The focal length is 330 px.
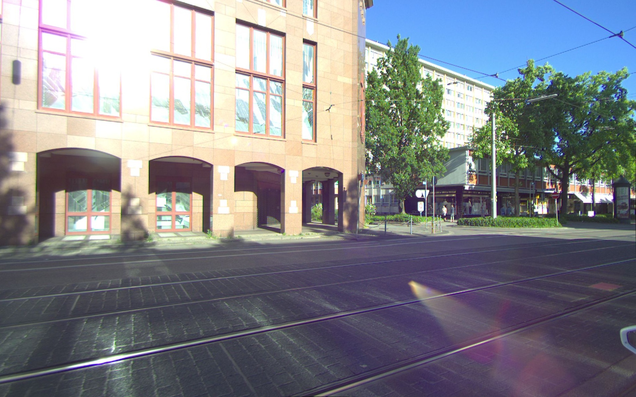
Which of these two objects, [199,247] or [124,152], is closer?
[199,247]

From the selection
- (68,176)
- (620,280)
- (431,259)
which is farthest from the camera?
(68,176)

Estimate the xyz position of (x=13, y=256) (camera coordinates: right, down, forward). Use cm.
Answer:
(-835, 144, 886)

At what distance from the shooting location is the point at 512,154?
33858mm

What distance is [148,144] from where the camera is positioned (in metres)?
14.0

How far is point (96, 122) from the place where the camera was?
13018 millimetres

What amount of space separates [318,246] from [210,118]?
333 inches

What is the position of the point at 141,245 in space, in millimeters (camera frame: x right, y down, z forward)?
(-6478, 1545, 11782)

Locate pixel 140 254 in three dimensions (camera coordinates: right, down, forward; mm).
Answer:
(-5091, 1466, 9251)

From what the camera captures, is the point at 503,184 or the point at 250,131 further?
the point at 503,184

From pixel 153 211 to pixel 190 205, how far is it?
6.02 feet

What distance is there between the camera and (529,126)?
32.7 m

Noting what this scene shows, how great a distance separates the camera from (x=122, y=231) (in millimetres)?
13520

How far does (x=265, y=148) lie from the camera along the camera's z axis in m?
16.7

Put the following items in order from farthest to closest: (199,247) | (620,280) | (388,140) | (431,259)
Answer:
(388,140)
(199,247)
(431,259)
(620,280)

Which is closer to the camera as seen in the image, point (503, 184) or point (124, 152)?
point (124, 152)

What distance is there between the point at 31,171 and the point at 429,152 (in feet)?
123

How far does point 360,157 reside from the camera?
125ft

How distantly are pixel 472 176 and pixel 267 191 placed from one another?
25.5 m

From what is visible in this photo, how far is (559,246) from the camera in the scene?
10383 millimetres

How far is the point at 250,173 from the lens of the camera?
19363 mm

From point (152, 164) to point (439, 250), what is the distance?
568 inches

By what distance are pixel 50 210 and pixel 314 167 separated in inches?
527
